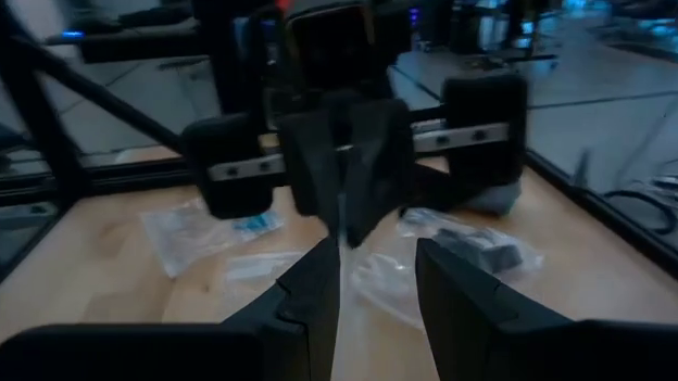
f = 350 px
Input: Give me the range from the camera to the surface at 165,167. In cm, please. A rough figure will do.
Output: Estimated at 59 cm.
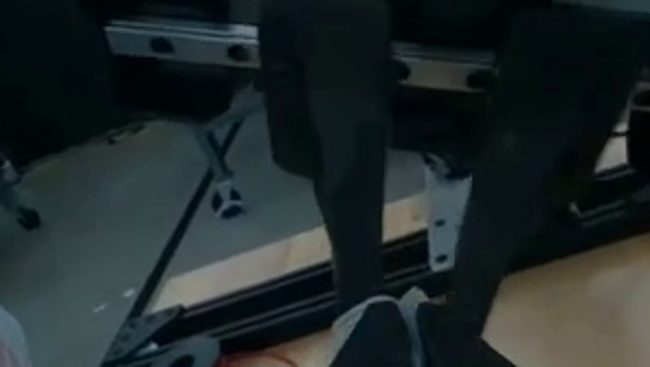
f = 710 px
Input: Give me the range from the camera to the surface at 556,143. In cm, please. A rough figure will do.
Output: Estimated at 15 cm.
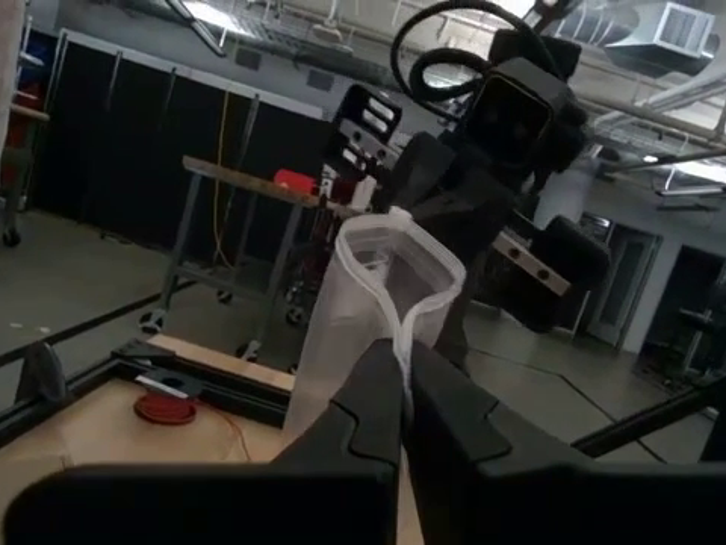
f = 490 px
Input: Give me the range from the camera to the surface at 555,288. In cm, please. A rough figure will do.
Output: Estimated at 28 cm.
